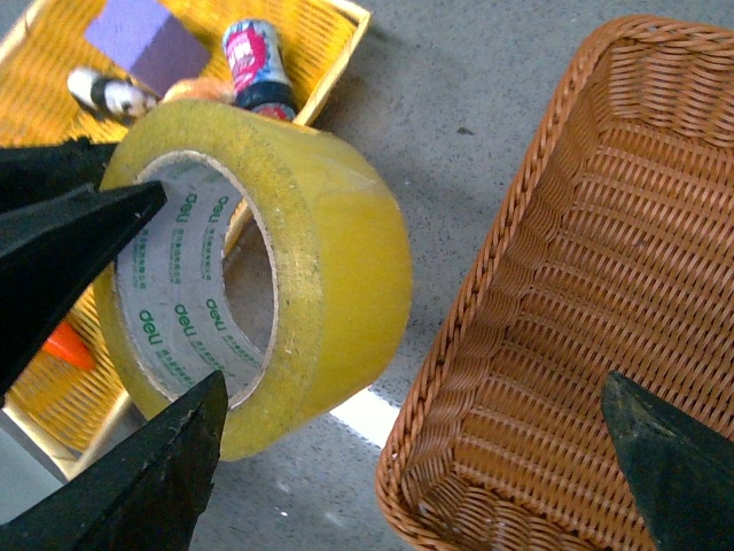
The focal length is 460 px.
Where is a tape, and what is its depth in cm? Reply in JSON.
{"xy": [327, 217], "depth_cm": 12.0}
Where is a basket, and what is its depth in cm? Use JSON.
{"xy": [602, 270], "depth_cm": 30.7}
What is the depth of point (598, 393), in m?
0.294
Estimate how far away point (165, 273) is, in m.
0.173
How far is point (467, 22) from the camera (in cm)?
37.1
